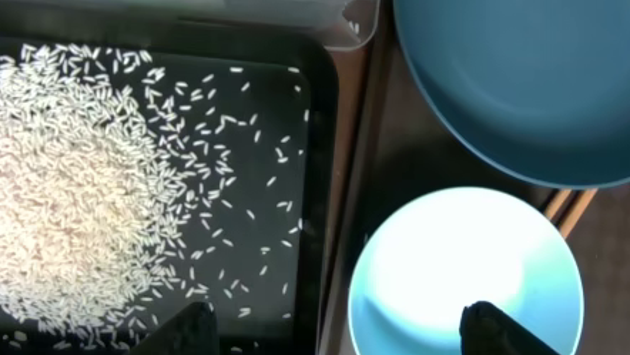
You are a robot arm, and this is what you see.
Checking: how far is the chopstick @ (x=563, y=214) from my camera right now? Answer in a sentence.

The camera is separated from the chopstick @ (x=563, y=214) by 29.2 cm.

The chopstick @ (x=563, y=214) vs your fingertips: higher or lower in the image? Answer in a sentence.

The chopstick @ (x=563, y=214) is higher in the image.

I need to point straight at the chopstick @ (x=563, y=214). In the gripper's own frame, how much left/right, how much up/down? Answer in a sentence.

The sideways and vertical offset from the gripper's axis to the chopstick @ (x=563, y=214) is 14.4 cm to the right and 8.5 cm down.

